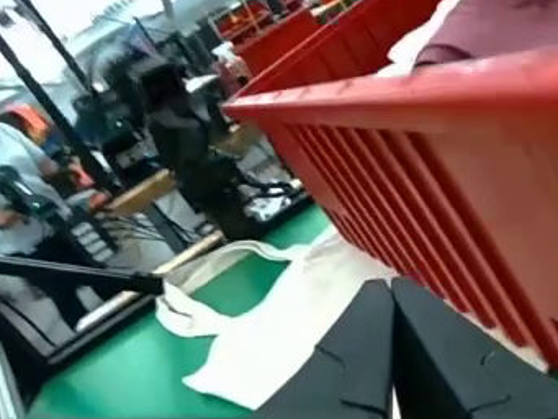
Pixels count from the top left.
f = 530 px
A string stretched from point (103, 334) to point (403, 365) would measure 29 in.
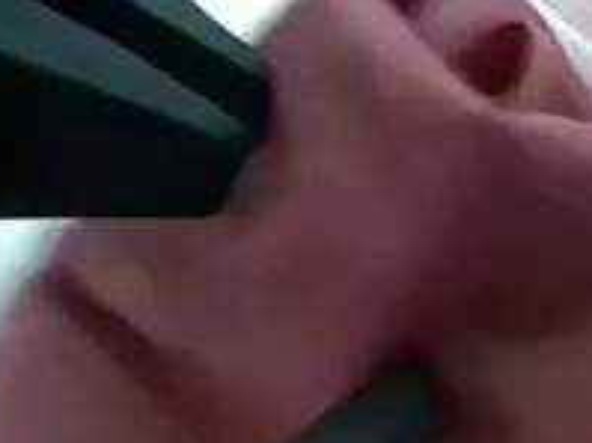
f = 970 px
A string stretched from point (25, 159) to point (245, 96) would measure 1 in.
